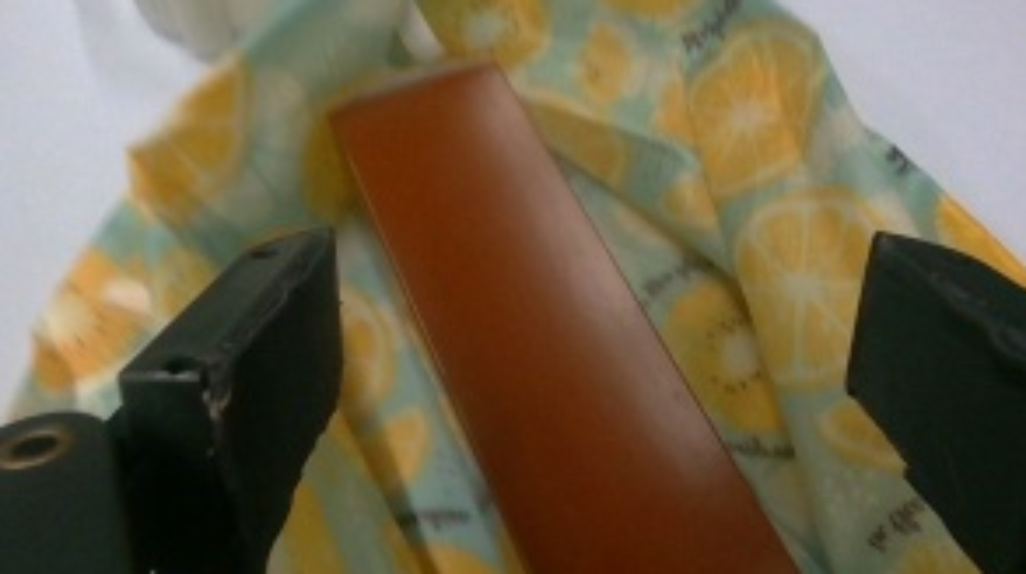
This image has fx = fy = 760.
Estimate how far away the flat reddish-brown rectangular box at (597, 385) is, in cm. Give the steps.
True size ≈ 4.7 cm
Edge pixels: (478, 455), (663, 348)
Apparent size = √((663 - 478)² + (455 - 348)²) = 214 px
Depth = focal length × true size / apparent size = 760 × 4.7 / 214 = 16.7 cm
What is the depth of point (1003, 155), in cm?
28.5
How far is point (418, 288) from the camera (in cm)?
17.3
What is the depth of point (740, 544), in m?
0.148
